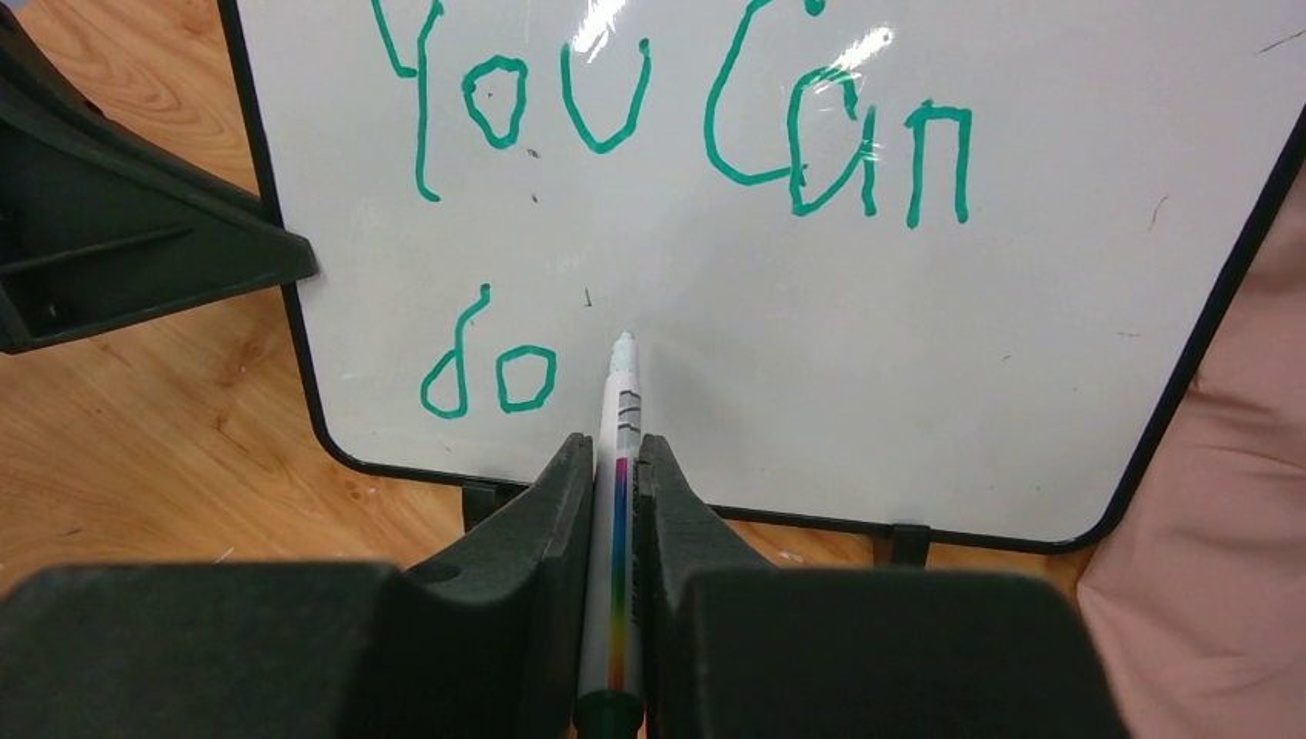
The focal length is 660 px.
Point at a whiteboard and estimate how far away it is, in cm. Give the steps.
Location: (895, 208)
Edge pixels: (322, 272), (1220, 272)
Span in the image = 1220 - 322 = 898 px
Physical span ≈ 27.9 cm
Distance = focal length × physical span / span in the image = 660 × 27.9 / 898 = 20.5 cm
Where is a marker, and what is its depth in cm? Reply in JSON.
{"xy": [610, 696], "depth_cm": 8.5}
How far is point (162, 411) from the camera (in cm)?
29.8
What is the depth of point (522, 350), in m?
0.232
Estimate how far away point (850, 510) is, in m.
0.242
